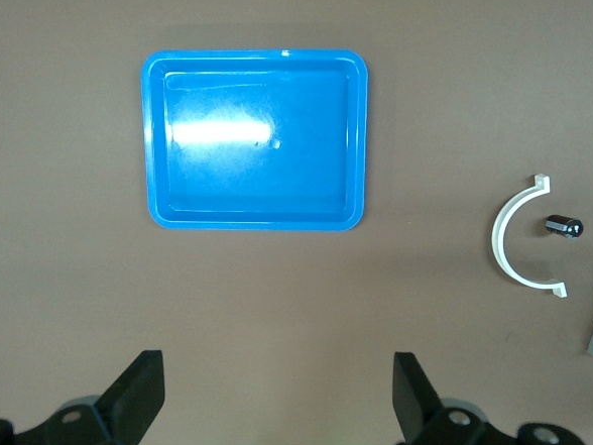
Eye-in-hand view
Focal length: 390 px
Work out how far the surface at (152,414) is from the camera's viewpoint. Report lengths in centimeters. around 14.1 centimeters
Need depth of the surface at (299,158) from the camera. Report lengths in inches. around 24.1 inches
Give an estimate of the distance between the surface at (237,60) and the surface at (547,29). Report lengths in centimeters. around 45.6 centimeters
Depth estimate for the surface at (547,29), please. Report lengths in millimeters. around 566 millimeters
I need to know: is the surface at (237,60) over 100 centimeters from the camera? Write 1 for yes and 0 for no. 0
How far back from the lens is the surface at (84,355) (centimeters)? around 68.8 centimeters
